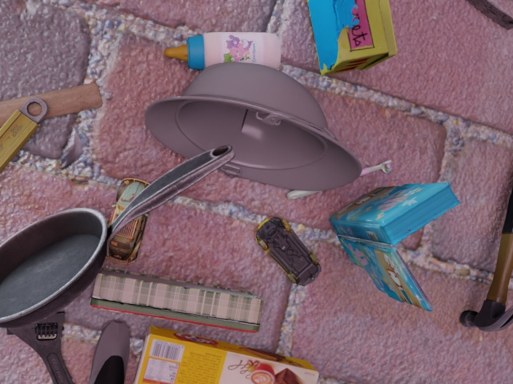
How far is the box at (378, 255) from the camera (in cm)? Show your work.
Endpoints: (330, 217), (431, 310)
Actual size ≈ 17.0 cm
Size in the image = √((431 − 330)² + (310 − 217)²) = 137 px
Focal length ≈ 670 px
Depth = focal length × actual size / size in the image = 670 × 17.0 / 137 = 83.1 cm
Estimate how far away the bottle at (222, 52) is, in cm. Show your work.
Endpoints: (163, 52), (281, 50)
Actual size ≈ 14.9 cm
Size in the image = √((281 − 163)² + (52 − 50)²) = 118 px
Depth = focal length × actual size / size in the image = 670 × 14.9 / 118 = 84.6 cm
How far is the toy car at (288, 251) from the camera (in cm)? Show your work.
Endpoints: (262, 221), (314, 280)
Actual size ≈ 10.6 cm
Size in the image = √((314 − 262)² + (280 − 221)²) = 79 px
Depth = focal length × actual size / size in the image = 670 × 10.6 / 79 = 89.9 cm
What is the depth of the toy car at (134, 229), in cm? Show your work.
Endpoints: (137, 178), (119, 263)
Actual size ≈ 11.0 cm
Size in the image = √((137 − 119)² + (263 − 178)²) = 87 px
Depth = focal length × actual size / size in the image = 670 × 11.0 / 87 = 84.7 cm
